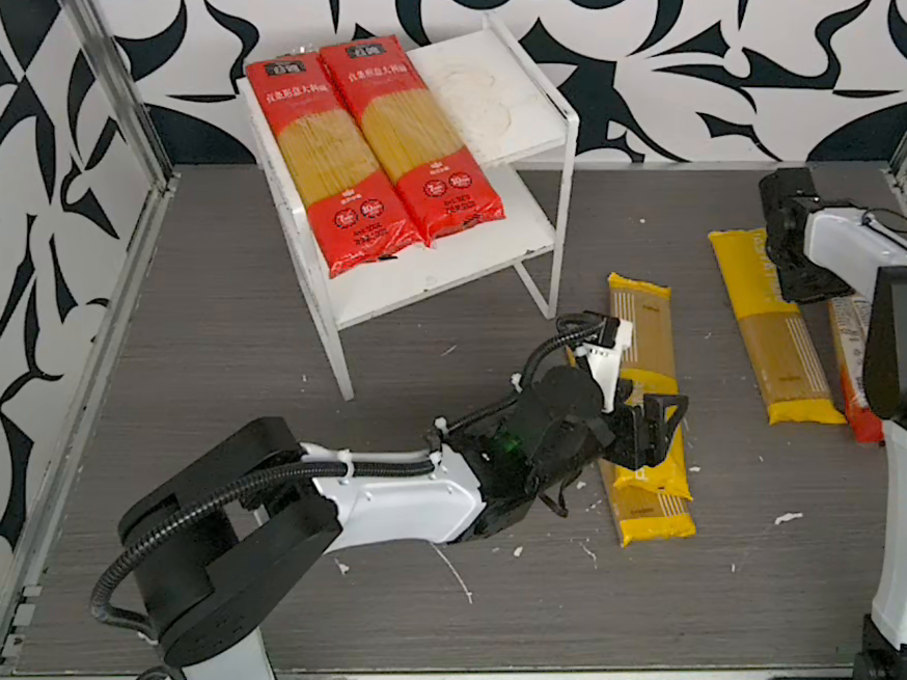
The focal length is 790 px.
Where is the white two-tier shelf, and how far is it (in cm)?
(519, 123), 81.6 cm
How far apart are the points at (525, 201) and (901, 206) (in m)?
0.656
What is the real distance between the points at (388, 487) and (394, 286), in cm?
37.6
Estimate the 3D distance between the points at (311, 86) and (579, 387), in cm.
41.2
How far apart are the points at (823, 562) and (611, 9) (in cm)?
73.4
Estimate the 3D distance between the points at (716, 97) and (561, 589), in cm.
73.4
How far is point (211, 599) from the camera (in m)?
0.448
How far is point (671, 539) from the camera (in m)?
0.866
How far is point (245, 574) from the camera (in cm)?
45.1
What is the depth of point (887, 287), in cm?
63.5
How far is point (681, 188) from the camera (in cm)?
127.3
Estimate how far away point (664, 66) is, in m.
1.156
